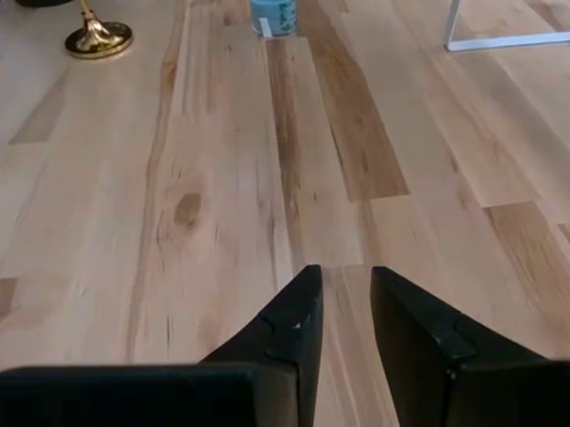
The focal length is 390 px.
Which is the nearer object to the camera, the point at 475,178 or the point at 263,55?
the point at 475,178

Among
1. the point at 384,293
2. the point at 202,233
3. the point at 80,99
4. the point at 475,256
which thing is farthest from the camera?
the point at 80,99

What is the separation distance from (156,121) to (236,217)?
0.132m

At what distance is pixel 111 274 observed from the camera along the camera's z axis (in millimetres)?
243

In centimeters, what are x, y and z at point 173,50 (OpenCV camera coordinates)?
(-11.4, -17.0, 41.0)

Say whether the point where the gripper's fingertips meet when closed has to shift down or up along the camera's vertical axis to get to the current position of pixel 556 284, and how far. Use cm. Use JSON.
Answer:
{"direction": "down", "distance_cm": 2.2}

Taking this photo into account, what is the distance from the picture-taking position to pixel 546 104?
0.319 m

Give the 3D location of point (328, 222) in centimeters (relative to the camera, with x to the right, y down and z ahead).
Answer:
(2.9, 0.6, 25.5)

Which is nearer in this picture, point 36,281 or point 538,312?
point 538,312

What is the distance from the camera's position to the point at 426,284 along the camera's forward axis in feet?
0.727

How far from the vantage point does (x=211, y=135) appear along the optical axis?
12.60 inches

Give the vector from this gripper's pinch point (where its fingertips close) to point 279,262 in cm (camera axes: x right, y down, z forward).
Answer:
(-2.2, 1.1, 13.1)

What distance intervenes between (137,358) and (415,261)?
0.167m

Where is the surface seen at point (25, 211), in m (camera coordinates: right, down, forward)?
(-0.179, -0.001, 0.281)

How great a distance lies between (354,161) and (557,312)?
163mm

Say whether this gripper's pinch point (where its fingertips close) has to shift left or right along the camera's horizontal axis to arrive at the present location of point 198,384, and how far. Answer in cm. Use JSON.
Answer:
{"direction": "left", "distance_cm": 2.7}

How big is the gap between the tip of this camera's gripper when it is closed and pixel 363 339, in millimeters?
110

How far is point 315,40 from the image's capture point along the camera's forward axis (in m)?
0.406

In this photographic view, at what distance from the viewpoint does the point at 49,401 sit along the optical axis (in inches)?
1.43

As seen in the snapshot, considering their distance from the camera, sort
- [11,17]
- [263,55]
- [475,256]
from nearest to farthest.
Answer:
[475,256] → [263,55] → [11,17]

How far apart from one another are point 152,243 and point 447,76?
29.7 centimetres

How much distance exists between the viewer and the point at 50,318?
0.227 metres

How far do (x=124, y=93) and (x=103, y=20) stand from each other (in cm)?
16.0

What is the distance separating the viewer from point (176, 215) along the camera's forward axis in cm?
26.9

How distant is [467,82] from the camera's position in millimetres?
345

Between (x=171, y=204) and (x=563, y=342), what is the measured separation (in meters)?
0.254
